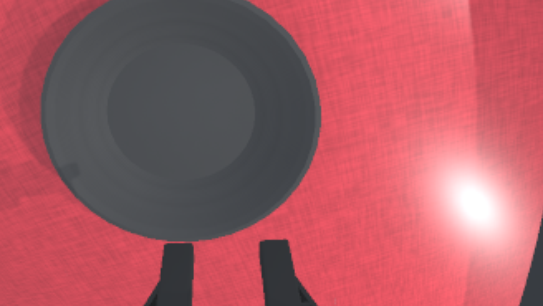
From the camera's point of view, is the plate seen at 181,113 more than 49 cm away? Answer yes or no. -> No.
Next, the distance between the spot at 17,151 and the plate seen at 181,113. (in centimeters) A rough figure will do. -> 11
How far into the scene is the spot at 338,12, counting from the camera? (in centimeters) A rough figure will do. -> 20
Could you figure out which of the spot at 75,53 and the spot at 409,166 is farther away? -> spot at 409,166
